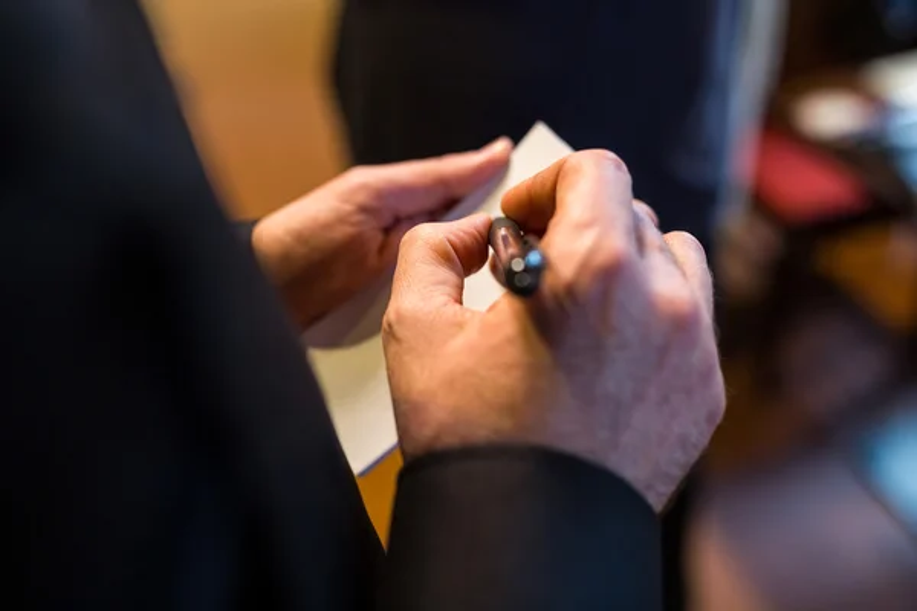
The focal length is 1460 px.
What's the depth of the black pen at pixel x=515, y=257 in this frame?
Roughly 49.0 centimeters.
